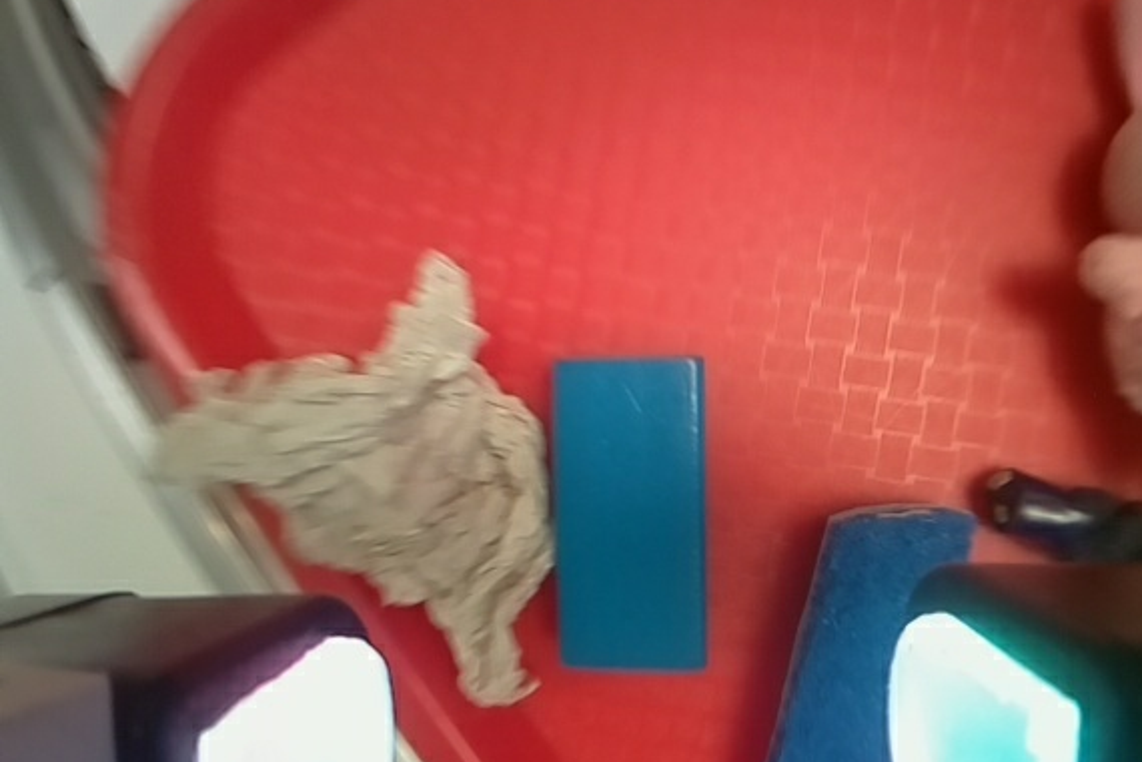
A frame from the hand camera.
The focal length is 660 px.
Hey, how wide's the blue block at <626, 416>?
1.1 inches
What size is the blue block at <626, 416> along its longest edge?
2.4 inches
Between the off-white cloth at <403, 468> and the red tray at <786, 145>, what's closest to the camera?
the off-white cloth
